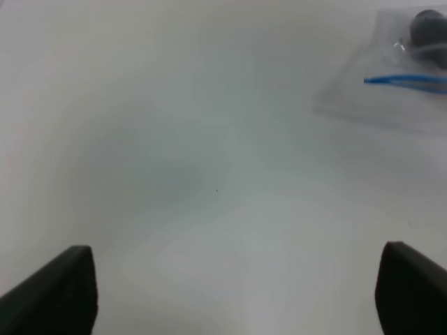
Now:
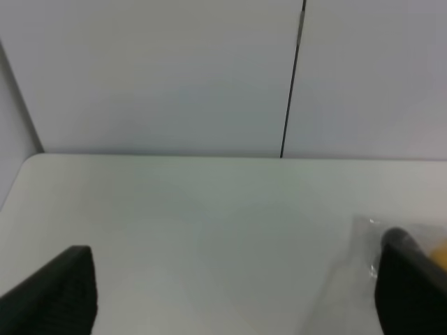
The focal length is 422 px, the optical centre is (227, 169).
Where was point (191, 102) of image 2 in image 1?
out of view
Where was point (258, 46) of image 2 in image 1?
out of view
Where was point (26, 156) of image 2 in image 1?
out of view
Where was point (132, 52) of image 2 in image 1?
out of view
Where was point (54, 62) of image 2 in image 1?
out of view
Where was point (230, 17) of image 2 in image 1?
out of view
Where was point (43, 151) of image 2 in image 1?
out of view
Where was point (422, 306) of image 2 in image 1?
on the gripper
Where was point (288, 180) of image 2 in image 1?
out of view
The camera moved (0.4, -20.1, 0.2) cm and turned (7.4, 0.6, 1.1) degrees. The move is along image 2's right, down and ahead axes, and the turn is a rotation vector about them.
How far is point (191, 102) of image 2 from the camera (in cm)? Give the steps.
Same point in image 1: out of view, so can't triangulate
Depth ≈ 64.9 cm
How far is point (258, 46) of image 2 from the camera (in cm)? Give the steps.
Same point in image 1: out of view, so can't triangulate
Depth ≈ 57.7 cm
